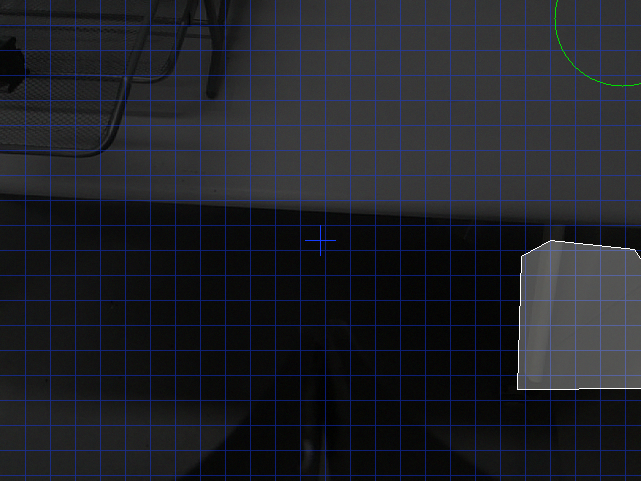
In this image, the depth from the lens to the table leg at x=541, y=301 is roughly 36.2in.
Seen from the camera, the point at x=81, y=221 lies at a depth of 50.4in.
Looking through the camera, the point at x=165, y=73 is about 17.8in away.
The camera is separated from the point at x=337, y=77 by 20.2in.
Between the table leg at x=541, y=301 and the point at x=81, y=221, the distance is 43.1in.
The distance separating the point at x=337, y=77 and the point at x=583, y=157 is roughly 9.8in.
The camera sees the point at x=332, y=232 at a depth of 49.2in.
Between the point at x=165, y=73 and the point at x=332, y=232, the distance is 32.7in.
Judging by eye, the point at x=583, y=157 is 18.0in from the camera.
